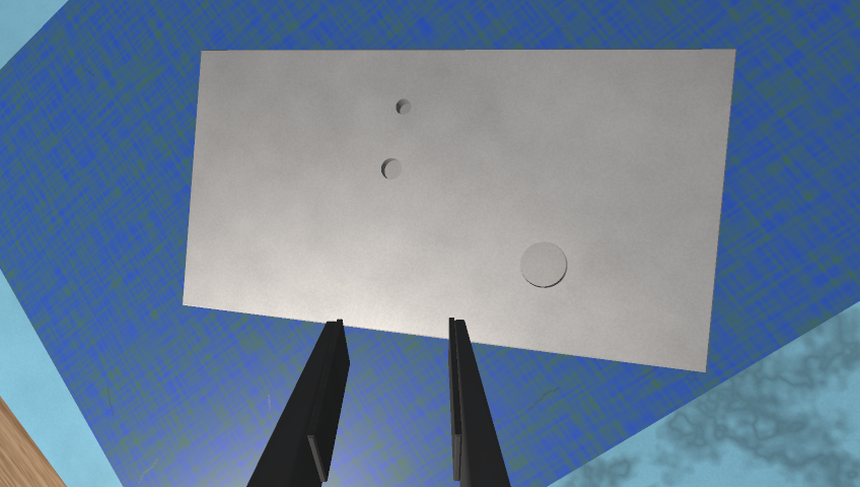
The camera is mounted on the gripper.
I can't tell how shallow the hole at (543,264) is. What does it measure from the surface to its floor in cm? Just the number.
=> 0.5
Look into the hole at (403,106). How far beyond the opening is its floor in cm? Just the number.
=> 0.6
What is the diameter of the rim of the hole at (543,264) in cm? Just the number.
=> 1.6
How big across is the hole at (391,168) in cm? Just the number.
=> 0.8
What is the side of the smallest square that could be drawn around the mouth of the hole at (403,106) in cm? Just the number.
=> 0.6
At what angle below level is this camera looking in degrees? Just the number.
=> 79
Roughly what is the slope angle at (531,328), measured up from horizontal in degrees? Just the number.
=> 0
